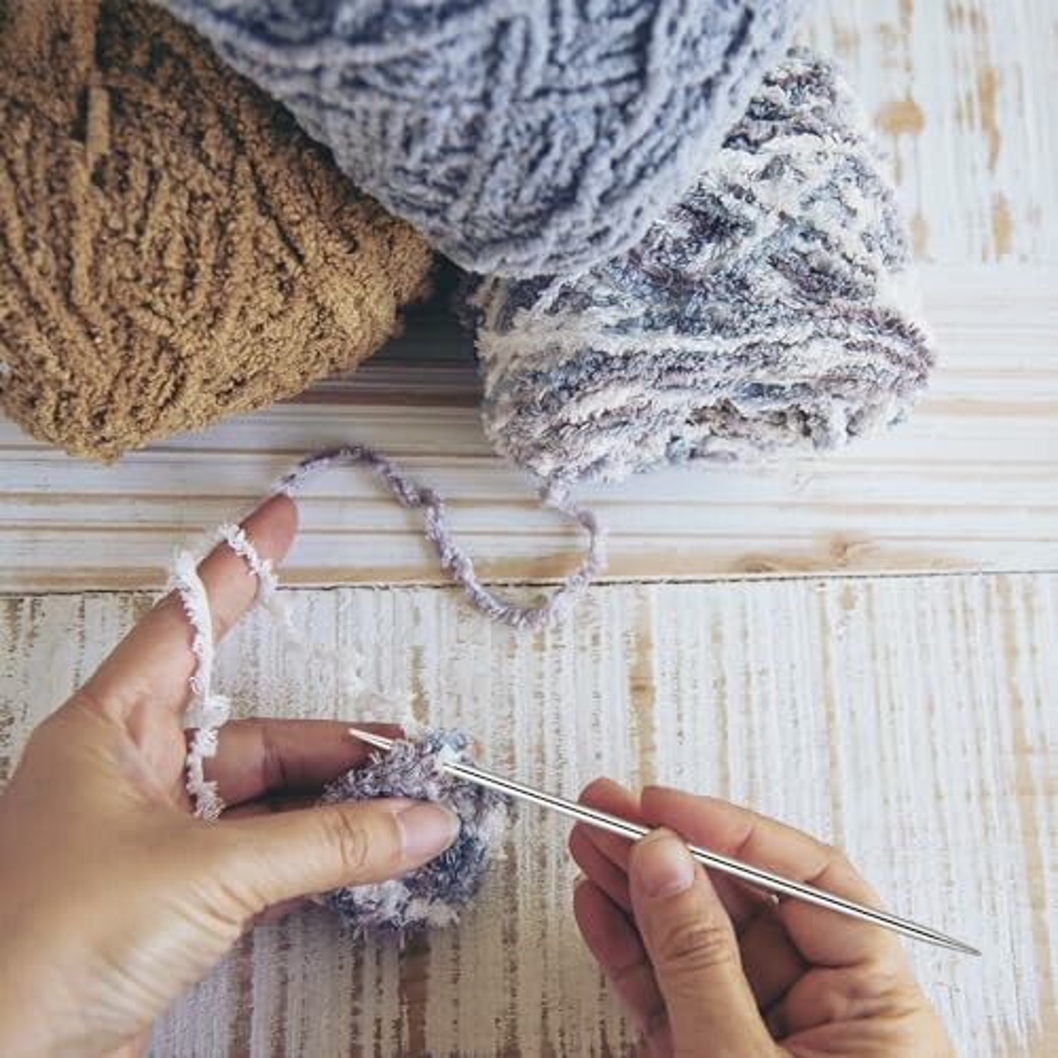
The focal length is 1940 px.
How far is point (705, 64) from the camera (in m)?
0.42
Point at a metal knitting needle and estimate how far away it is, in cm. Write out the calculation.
Location: (697, 851)
Opposite edges: (350, 728), (980, 953)
Size in pixels = √((980 − 350)² + (953 − 728)²) = 669 px
True size ≈ 16.8 cm
Distance = focal length × true size ÷ size in pixels = 1940 × 16.8 ÷ 669 = 48.7 cm
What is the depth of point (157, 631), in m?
0.50
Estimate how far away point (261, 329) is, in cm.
48.2
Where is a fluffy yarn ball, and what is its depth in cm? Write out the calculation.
Location: (722, 307)
Opposite edges: (502, 451), (891, 197)
Size in pixels = √((891 − 502)² + (451 − 197)²) = 465 px
True size ≈ 11.8 cm
Distance = focal length × true size ÷ size in pixels = 1940 × 11.8 ÷ 465 = 49.2 cm
